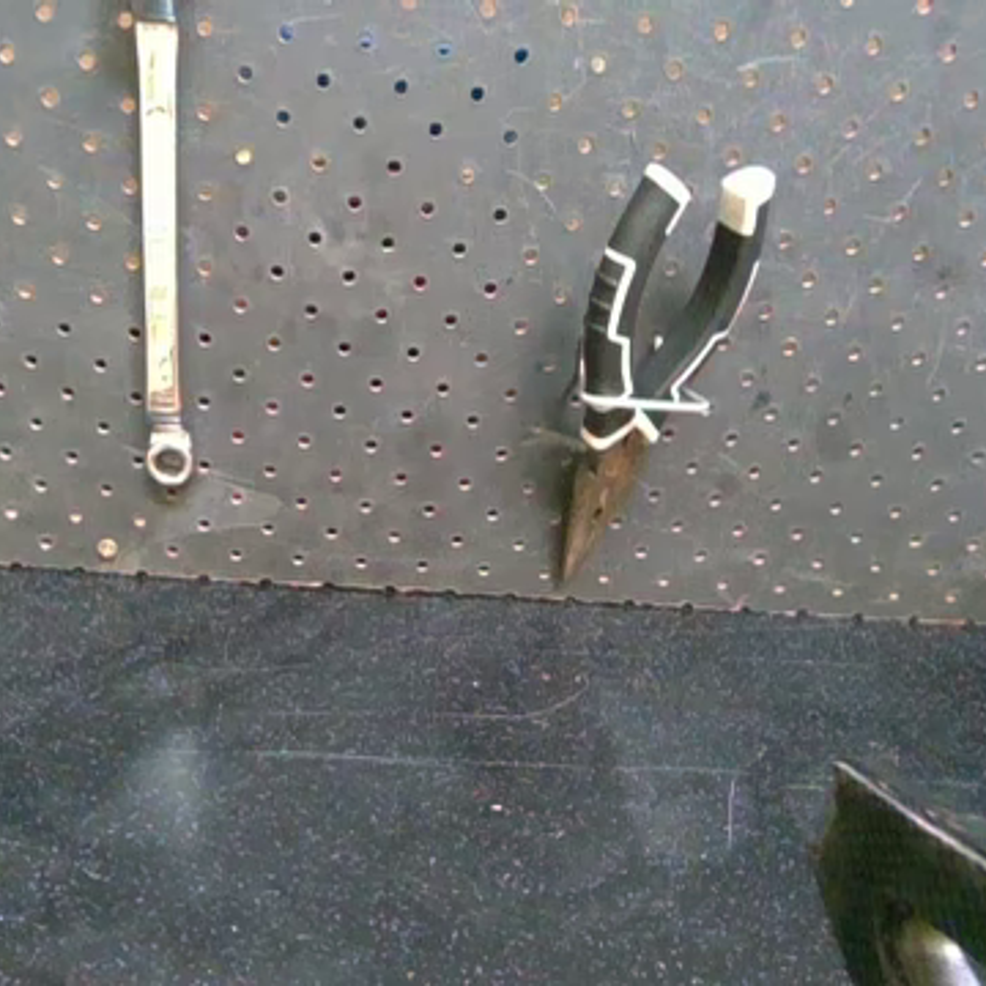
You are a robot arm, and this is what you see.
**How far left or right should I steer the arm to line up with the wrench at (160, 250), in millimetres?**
left 90

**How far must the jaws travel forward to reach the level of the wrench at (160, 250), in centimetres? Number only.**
24.5

